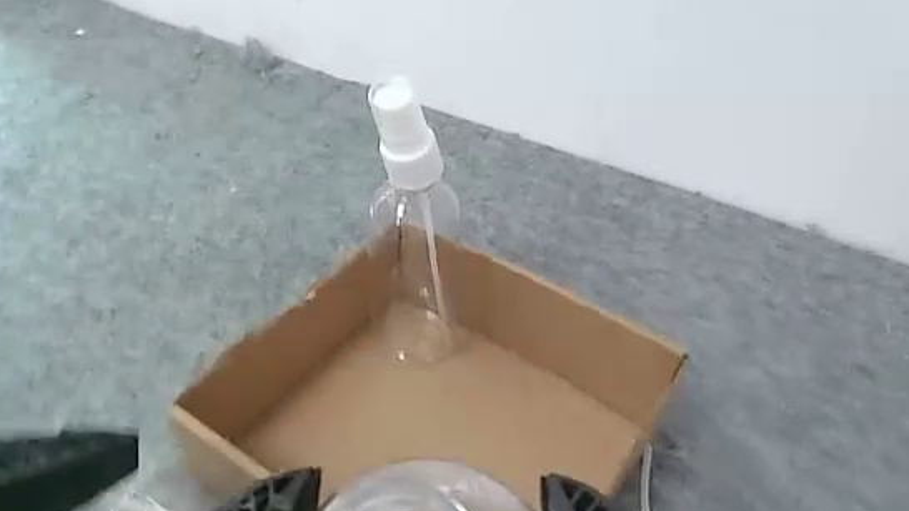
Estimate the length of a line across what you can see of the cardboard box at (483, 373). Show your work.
Real size ~ 19.5 cm
Edge pixels: (218, 361), (673, 383)
Size in the image = sqrt((673 - 218)**2 + (383 - 361)**2) = 456 px
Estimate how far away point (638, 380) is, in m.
0.339
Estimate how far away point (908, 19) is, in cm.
36.6
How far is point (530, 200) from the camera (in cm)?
47.4
